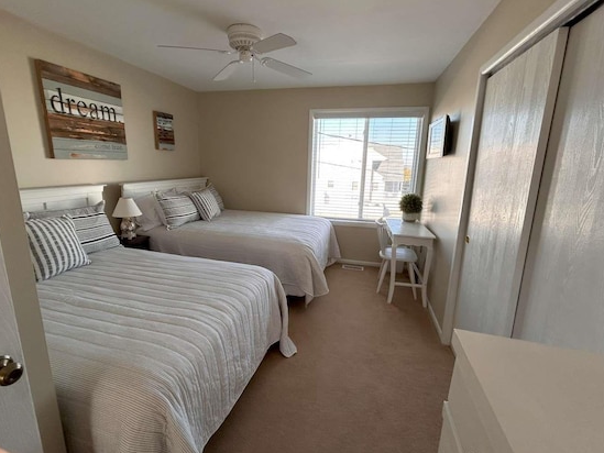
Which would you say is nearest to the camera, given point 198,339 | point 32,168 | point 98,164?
point 198,339

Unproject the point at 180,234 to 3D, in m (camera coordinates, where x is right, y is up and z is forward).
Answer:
(-1.26, -0.09, 2.97)

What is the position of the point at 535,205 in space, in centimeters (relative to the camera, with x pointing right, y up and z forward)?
(108, 10, 137)

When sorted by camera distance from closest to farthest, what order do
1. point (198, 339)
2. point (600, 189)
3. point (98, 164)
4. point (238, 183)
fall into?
point (600, 189) → point (198, 339) → point (98, 164) → point (238, 183)

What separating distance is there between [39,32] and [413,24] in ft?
9.26

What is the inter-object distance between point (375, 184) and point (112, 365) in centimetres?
365

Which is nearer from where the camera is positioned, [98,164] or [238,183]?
[98,164]

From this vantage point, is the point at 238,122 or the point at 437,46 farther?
the point at 238,122

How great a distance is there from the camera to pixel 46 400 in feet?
3.00

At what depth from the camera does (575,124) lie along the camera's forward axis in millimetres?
1160

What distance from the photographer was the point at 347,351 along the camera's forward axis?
228 cm

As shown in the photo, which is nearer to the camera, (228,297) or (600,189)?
(600,189)

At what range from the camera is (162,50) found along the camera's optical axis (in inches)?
103

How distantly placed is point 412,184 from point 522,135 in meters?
2.52

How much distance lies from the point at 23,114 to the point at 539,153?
3.30 m

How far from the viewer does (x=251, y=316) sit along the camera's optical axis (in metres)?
1.72

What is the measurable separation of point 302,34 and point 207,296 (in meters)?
2.10

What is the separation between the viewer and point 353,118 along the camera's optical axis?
12.9ft

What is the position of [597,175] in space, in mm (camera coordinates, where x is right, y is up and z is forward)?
(1021, 177, 1027)

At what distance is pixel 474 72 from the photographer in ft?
7.12

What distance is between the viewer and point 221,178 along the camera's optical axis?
14.6 ft

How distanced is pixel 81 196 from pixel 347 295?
2.76 metres

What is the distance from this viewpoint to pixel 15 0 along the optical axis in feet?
5.98
